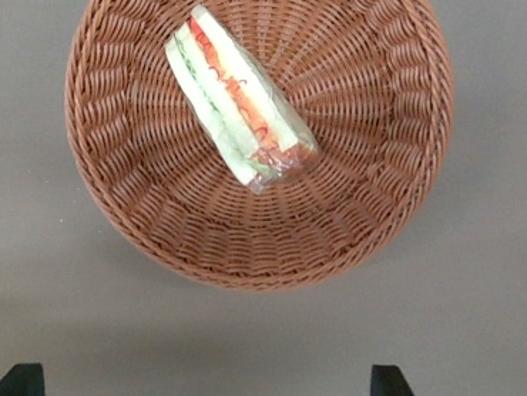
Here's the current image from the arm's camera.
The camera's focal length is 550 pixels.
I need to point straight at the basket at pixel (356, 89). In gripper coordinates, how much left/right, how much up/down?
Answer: Move the gripper 9.7 cm right and 9.0 cm up.
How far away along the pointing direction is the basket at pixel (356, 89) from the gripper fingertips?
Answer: 30.0 cm in the pointing direction.
